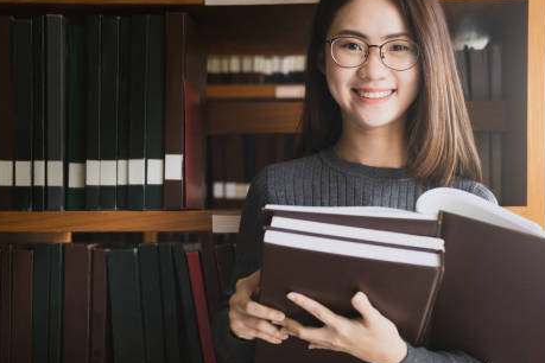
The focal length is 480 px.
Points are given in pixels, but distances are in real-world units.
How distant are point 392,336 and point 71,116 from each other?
85cm

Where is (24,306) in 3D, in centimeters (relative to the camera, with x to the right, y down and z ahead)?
(-56, 28, 111)

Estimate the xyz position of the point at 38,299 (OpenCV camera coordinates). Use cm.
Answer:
(-53, 27, 111)

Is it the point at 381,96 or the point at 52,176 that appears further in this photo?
the point at 52,176

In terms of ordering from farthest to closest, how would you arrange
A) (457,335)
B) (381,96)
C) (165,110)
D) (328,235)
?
1. (165,110)
2. (381,96)
3. (457,335)
4. (328,235)

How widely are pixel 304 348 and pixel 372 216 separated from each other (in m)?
0.30

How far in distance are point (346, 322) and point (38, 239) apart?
1.03m

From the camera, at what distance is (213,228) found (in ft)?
3.52

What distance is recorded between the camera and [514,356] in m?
0.70

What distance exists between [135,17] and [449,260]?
0.85 m

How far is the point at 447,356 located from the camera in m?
0.75

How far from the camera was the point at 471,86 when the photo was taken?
1.14m

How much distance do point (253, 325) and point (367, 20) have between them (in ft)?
1.90

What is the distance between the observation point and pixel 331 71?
0.91 m

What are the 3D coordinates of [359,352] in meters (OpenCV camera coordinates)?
(0.13, 0.25, 0.69)

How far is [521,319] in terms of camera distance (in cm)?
67

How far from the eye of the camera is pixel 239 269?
959mm

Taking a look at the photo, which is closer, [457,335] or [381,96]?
[457,335]

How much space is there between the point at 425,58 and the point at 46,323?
99 cm

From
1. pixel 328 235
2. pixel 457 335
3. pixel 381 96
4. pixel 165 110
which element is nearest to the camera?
pixel 328 235

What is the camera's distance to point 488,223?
2.03ft

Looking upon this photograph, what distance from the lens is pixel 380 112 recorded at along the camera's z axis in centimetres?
89

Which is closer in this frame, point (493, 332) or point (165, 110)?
point (493, 332)
